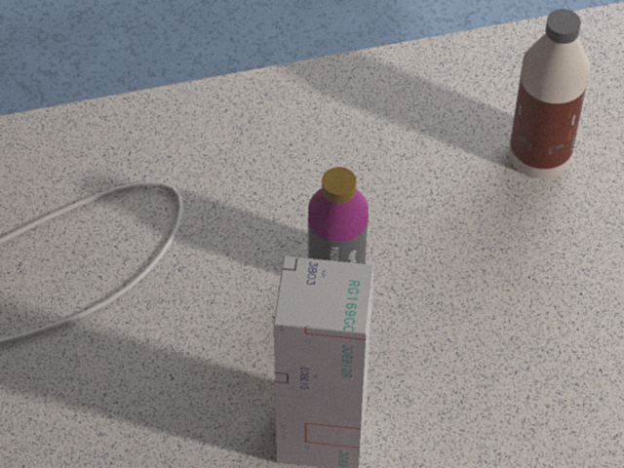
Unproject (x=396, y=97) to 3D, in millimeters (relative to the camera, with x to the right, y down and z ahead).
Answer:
(84, -135, 1705)

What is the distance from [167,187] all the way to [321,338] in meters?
0.386

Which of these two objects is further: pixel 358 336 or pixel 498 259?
pixel 498 259

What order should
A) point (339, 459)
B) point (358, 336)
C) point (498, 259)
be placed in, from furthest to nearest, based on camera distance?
point (498, 259) > point (339, 459) > point (358, 336)

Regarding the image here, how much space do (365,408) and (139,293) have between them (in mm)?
243

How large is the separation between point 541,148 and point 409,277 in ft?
0.578

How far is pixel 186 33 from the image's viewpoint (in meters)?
2.701

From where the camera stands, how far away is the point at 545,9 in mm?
2734

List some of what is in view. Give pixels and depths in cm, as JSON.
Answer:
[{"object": "bottle", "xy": [550, 98], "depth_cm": 155.2}]

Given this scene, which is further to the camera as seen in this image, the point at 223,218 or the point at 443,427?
the point at 223,218

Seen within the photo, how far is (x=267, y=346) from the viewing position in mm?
1535

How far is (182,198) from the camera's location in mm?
1631

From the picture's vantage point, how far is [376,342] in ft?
5.046

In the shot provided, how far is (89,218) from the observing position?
5.305 feet

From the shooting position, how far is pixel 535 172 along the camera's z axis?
1.640 metres

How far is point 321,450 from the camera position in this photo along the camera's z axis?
4.727 feet

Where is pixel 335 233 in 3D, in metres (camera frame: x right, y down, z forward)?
(0.021, 0.000, 1.495)

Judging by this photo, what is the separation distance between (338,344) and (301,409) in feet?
0.351
